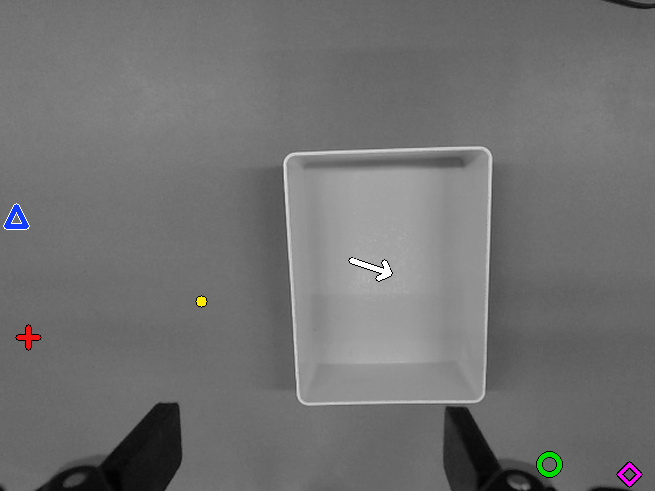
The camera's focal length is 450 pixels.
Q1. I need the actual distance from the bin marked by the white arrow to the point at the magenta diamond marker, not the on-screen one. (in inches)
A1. 19.2

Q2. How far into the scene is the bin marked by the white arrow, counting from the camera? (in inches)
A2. 25.1

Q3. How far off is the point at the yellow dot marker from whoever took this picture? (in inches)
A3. 26.1

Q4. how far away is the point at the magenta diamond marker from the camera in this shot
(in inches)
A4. 26.1

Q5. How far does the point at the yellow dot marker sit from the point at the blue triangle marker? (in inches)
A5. 11.4

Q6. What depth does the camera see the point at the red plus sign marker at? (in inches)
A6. 27.2

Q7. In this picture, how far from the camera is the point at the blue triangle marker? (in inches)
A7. 26.0

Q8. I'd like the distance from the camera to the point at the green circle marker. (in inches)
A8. 26.3

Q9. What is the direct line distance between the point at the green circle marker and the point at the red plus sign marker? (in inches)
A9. 32.1

